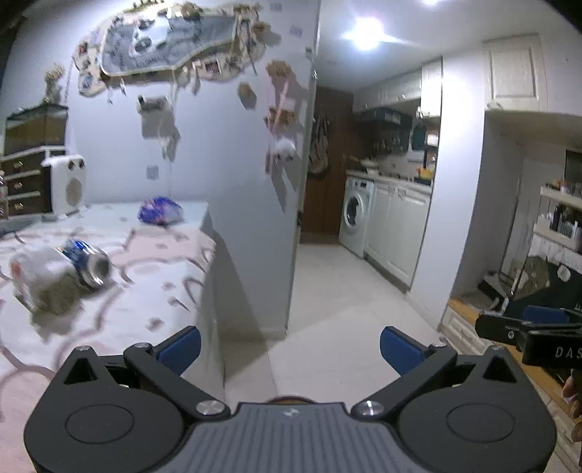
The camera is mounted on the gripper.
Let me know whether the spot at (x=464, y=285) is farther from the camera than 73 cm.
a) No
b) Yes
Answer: b)
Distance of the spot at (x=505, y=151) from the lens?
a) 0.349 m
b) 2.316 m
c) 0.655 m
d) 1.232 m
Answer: d)
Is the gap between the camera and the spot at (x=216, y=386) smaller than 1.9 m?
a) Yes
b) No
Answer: a)
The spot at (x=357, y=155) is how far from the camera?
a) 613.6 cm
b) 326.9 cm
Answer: b)
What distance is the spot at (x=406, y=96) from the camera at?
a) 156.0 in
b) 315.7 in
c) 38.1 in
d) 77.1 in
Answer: d)
